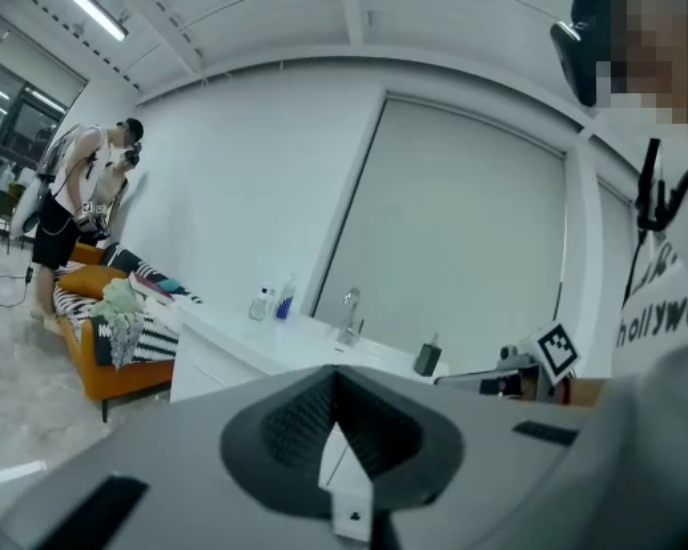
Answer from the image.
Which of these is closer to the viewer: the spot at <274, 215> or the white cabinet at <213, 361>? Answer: white cabinet at <213, 361>
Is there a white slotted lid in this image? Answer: no
